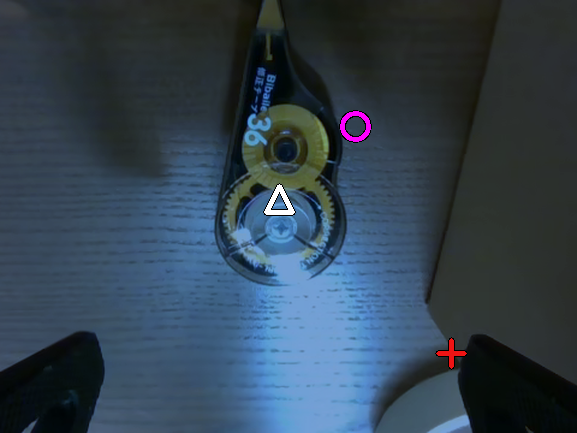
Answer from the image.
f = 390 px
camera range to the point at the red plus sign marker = 18.8 cm
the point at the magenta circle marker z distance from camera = 14.1 cm
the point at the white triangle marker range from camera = 13.5 cm
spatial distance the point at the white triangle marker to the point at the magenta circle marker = 3.8 cm
